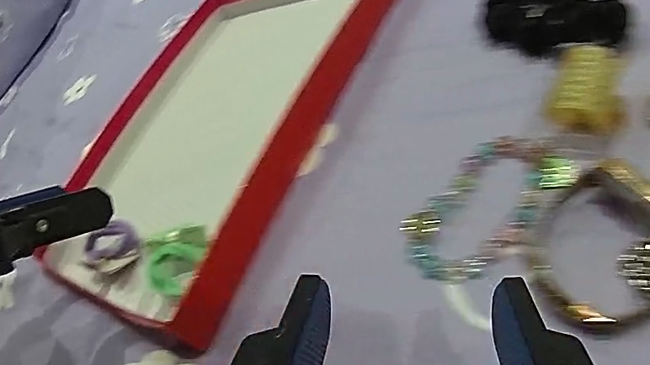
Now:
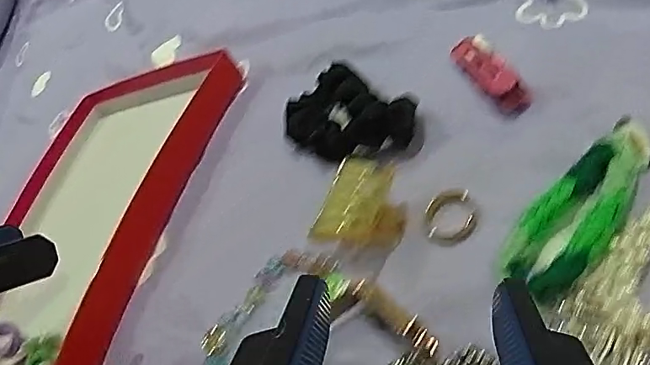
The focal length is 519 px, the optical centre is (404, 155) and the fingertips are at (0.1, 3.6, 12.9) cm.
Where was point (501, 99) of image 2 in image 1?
out of view
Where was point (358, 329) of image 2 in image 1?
[592, 214]
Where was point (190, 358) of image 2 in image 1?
[386, 246]
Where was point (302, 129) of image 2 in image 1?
[506, 22]
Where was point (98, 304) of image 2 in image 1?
[261, 190]
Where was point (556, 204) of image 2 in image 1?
out of view
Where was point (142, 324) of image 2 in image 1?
[314, 213]
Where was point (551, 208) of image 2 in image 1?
out of view
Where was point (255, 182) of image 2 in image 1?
[445, 74]
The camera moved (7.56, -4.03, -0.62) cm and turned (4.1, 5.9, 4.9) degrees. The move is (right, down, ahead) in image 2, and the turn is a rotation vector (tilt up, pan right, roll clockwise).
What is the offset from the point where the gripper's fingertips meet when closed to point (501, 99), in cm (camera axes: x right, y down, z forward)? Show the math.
Same point in image 1: out of view, so can't triangulate
Depth by eye ≈ 24.8 cm
Right of the camera = (x − centre x) × depth / focal length = (501 − 404) × 24.8 / 519 = 4.6 cm
Down from the camera = (y − centre y) × depth / focal length = (99 − 155) × 24.8 / 519 = -2.7 cm
Offset = (right, down, depth) − fingertips = (4.6, -2.7, 24.8) − (0.1, 3.6, 12.9) = (4.5, -6.3, 11.9) cm
Would closing now pinch that exact spot? no
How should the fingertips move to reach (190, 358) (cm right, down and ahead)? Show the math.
Same point in image 1: (386, 246)
Lens distortion: too large to triangulate
Depth by eye ≈ 22.1 cm
Right of the camera ≈ -10.3 cm
Down from the camera ≈ 9.8 cm
Offset = (right, down, depth) − fingertips = (-10.3, 9.8, 22.1) − (0.1, 3.6, 12.9) = (-10.4, 6.2, 9.2) cm
Would closing now pinch that exact spot? no
